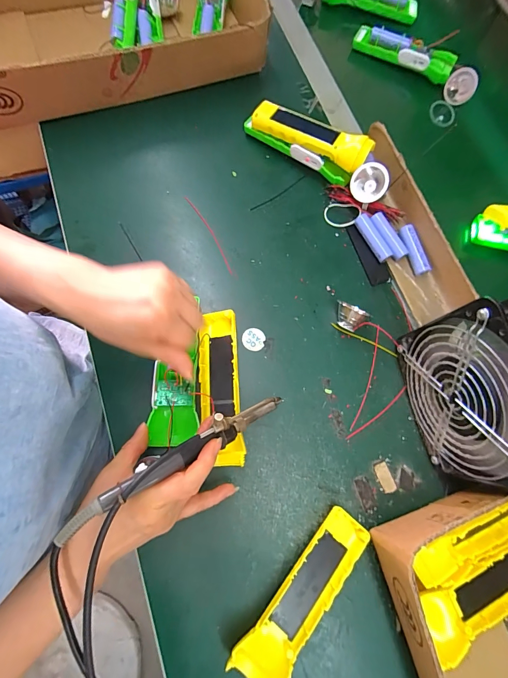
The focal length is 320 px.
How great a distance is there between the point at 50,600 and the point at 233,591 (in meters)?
0.156

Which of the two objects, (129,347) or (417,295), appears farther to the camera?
(417,295)

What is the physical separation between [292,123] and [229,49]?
0.123 meters

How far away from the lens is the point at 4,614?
0.226 meters

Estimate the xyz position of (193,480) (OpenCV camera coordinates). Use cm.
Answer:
(-4.7, 11.0, 24.6)

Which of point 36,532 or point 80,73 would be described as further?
point 80,73

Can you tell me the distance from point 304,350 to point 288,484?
0.486ft

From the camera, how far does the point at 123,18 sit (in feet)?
1.438

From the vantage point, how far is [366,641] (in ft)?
0.996

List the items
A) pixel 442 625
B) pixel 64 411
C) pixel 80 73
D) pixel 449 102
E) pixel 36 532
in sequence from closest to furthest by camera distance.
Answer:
1. pixel 36 532
2. pixel 64 411
3. pixel 442 625
4. pixel 80 73
5. pixel 449 102

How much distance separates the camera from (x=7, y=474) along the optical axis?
193 mm

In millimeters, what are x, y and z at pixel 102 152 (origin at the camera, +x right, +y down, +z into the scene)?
(-206, -253, 431)

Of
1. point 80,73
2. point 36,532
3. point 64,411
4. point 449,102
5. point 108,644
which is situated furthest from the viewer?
point 108,644

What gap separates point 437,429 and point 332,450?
107 mm

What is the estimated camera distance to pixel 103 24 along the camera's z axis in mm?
491

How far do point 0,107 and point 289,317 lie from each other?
438 mm

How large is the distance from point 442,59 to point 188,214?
48.4 cm

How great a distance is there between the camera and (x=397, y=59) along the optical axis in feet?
1.670

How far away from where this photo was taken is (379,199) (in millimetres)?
406

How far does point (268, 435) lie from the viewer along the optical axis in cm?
34.7

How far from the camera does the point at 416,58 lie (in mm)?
494

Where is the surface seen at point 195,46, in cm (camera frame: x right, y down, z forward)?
(-7.3, -36.3, 39.5)

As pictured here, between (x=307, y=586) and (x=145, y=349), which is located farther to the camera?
(x=307, y=586)
